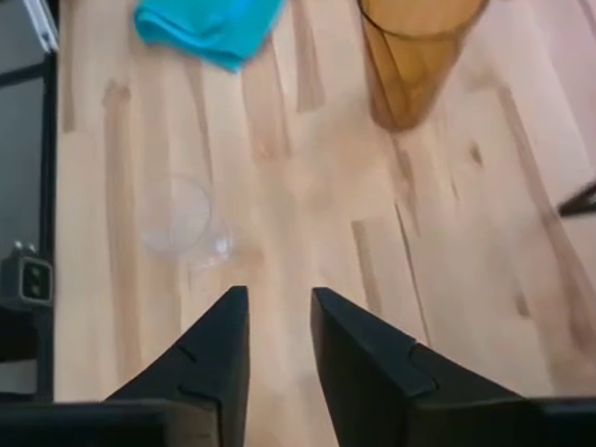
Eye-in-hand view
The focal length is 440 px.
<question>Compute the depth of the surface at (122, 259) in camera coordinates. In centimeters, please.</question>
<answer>45.2</answer>
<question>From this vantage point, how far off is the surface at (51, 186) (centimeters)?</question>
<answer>48.7</answer>
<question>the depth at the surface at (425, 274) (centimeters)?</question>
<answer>42.0</answer>
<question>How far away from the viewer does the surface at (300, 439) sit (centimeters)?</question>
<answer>38.7</answer>
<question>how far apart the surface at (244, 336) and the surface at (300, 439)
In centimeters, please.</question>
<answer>35.2</answer>
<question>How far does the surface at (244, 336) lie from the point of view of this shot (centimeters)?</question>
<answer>7.8</answer>
